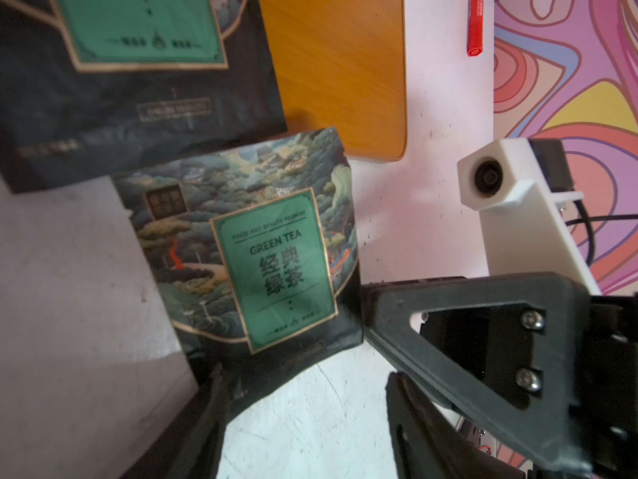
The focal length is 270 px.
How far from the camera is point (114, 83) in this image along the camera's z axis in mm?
58

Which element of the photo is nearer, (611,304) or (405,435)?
(405,435)

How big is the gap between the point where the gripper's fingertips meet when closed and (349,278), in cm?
4.1

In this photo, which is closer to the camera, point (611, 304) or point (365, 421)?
point (611, 304)

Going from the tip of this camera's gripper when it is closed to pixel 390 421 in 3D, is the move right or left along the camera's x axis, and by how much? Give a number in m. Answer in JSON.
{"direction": "right", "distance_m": 0.028}

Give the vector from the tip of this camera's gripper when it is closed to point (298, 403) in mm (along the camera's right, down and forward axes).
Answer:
(-6, 24, 33)

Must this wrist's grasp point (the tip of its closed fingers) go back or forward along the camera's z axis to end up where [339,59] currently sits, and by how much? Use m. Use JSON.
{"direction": "forward", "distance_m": 0.032}

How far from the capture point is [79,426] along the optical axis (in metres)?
0.067

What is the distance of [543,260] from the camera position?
14.3cm

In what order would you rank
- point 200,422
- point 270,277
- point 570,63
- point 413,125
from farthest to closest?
point 570,63 → point 413,125 → point 270,277 → point 200,422

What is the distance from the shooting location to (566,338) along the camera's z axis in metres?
0.106

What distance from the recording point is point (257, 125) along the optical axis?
9.1 cm

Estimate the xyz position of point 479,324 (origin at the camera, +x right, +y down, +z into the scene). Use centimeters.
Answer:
(7.8, 3.9, 13.5)

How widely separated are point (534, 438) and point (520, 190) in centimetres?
10.4

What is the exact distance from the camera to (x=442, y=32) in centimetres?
26.6

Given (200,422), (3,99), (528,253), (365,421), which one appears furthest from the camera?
(365,421)

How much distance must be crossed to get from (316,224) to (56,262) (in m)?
0.073

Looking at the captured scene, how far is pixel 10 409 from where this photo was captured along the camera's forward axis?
0.189 ft

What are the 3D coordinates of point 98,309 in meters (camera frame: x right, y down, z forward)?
(-0.059, 0.017, 0.069)

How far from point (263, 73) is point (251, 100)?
0.036 ft

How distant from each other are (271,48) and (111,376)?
11.2 centimetres

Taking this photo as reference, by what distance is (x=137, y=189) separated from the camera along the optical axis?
71 mm

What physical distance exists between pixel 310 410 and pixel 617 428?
117mm

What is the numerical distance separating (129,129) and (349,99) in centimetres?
10.4

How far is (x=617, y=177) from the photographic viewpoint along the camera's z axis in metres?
0.444

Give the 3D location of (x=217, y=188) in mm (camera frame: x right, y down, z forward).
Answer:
(-31, -14, 79)

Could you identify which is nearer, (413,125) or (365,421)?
(365,421)
